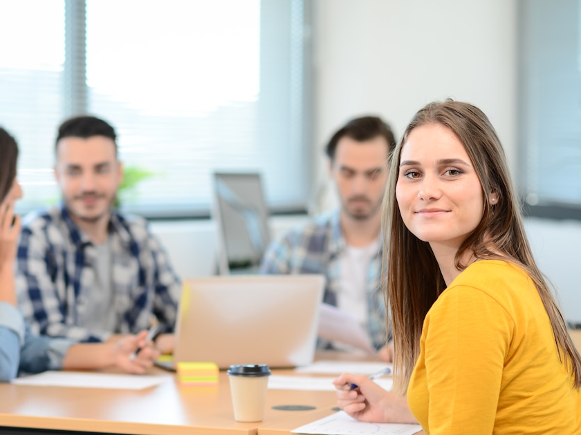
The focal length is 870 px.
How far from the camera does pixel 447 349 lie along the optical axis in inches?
52.2

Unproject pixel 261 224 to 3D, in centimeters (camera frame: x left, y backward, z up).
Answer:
(14, -428, -4)

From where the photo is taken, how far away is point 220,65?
4.76 metres

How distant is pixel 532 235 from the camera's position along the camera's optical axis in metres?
4.47

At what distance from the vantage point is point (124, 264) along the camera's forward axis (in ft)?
10.1

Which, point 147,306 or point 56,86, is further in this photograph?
point 56,86

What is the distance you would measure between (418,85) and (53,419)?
11.3 ft

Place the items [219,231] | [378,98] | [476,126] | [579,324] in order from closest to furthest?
[476,126] < [579,324] < [219,231] < [378,98]

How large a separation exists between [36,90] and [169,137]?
0.80 m

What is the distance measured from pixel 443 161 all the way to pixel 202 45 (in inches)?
133

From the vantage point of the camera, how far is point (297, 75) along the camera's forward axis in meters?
5.19

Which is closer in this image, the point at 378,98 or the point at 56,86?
the point at 56,86

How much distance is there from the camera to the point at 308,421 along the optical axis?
176cm

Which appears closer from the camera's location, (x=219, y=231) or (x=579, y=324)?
(x=579, y=324)

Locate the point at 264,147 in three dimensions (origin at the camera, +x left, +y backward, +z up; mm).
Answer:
(152, -5053, 410)

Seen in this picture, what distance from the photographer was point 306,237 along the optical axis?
3.29 meters

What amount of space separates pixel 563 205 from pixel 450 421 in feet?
11.2

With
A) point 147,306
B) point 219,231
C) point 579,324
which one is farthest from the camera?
point 219,231

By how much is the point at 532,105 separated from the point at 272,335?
282 centimetres

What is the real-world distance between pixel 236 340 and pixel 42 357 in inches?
22.6

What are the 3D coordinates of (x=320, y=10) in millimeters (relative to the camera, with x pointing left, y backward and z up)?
(-177, -5121, 1227)

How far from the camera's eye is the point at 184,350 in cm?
236

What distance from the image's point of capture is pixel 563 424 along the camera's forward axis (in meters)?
1.41
